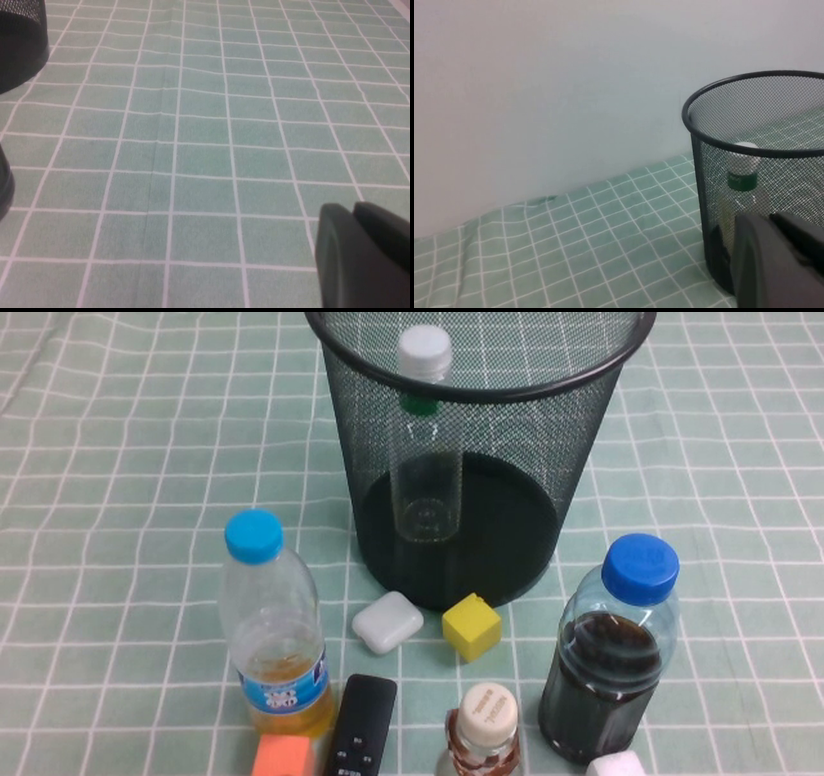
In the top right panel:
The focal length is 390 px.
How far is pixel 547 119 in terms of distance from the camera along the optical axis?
787 mm

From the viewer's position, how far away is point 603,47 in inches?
29.66

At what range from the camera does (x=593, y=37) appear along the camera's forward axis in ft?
2.422

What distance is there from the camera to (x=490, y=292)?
0.660m

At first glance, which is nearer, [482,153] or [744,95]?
[744,95]

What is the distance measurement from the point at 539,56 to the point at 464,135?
21.0 cm

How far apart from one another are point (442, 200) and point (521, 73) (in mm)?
311

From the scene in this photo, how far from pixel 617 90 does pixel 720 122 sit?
275 mm

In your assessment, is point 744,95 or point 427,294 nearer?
point 744,95

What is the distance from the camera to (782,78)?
60.2cm

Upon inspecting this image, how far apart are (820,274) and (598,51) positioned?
2.361 feet

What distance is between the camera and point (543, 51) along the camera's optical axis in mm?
720

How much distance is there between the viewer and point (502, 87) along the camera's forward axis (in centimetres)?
72.8

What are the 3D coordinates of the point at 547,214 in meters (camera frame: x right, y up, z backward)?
(-0.147, -0.116, -0.826)

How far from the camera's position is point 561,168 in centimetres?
85.4

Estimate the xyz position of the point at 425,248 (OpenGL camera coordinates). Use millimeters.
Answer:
(-389, -181, -795)

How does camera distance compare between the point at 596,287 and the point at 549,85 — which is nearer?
the point at 596,287

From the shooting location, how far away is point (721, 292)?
57.5 centimetres

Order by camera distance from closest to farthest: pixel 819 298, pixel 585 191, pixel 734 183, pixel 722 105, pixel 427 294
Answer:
1. pixel 819 298
2. pixel 734 183
3. pixel 722 105
4. pixel 427 294
5. pixel 585 191

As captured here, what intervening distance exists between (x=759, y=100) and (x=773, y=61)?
34.8 centimetres

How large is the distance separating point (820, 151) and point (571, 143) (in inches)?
20.95

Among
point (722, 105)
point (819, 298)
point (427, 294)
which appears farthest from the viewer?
point (427, 294)

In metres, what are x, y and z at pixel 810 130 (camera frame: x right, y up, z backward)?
(0.441, 0.066, -0.890)
